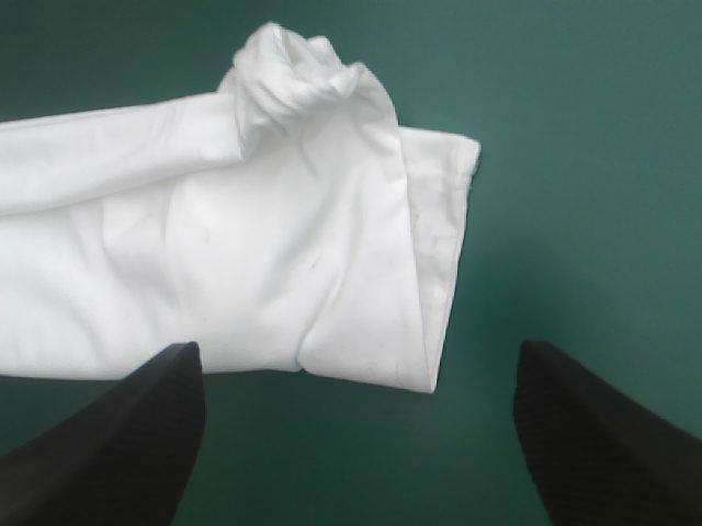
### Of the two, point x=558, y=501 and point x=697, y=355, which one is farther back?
Point x=697, y=355

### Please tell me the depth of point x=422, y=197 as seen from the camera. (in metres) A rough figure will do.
Roughly 0.26 m

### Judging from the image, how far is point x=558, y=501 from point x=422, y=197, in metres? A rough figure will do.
Roughly 0.18 m

